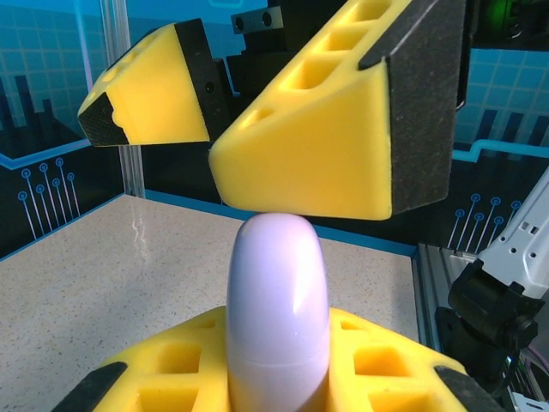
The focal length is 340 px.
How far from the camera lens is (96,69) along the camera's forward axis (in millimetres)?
723

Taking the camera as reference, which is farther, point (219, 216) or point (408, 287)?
point (219, 216)

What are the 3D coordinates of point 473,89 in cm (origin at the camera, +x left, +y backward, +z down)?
(-35.5, -58.9, -20.6)

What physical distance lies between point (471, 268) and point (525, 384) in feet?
0.611

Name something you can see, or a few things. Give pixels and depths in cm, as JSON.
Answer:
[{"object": "lilac case", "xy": [276, 317], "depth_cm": 5.5}]

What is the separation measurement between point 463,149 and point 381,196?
2.168 feet

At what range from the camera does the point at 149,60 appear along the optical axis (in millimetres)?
147

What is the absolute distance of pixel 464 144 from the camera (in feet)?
2.061

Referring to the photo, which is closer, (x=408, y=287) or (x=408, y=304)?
(x=408, y=304)

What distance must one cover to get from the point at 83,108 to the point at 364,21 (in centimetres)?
11.4

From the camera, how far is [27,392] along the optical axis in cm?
37.8

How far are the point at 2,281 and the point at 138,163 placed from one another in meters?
0.410

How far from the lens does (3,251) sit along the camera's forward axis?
61.0 cm

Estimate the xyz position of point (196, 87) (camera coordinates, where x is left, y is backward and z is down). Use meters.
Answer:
(0.039, -0.167, -0.059)

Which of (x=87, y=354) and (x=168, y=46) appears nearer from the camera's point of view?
(x=168, y=46)

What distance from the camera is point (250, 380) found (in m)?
0.055

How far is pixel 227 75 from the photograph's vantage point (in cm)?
18.0

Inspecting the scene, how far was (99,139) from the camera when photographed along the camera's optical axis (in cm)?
13.8
